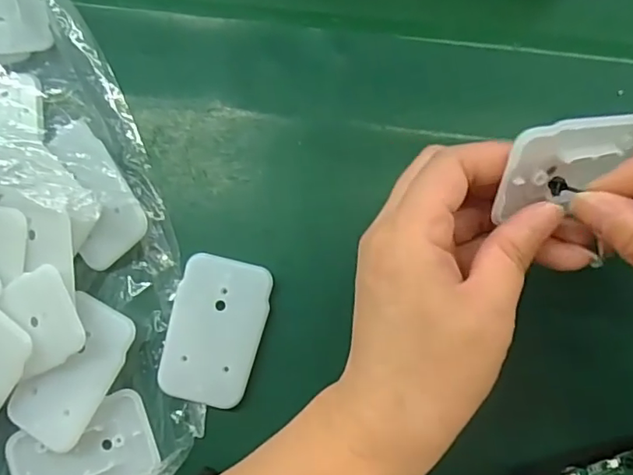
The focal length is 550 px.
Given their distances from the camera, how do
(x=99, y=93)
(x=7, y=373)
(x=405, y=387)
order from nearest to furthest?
1. (x=405, y=387)
2. (x=7, y=373)
3. (x=99, y=93)

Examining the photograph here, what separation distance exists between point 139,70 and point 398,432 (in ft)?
0.714

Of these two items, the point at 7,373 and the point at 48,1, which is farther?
the point at 48,1

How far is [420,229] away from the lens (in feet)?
0.618

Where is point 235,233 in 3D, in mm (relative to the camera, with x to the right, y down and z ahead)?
(-40, -2, 273)

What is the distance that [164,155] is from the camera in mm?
280

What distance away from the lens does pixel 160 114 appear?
0.282 metres

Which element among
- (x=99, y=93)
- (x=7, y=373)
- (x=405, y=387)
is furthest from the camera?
(x=99, y=93)

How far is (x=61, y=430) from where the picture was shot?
0.839 feet

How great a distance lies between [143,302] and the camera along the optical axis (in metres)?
0.273

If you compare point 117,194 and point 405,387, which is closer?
point 405,387

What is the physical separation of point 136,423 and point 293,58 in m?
0.198

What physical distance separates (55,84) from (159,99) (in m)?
0.050

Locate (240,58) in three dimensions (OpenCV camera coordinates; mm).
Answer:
(-40, -93, 287)

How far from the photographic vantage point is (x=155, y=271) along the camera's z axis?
27.1cm

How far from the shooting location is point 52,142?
0.261 metres

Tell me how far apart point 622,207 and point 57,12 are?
28.1cm

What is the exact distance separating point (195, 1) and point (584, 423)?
11.96 inches

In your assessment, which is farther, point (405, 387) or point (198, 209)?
point (198, 209)

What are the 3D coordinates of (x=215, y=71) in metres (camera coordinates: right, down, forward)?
(-0.053, -0.087, 0.287)

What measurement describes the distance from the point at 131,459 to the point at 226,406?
5.2 cm

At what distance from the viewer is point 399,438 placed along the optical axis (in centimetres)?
18.5

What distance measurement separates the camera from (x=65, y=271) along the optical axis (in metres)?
0.253
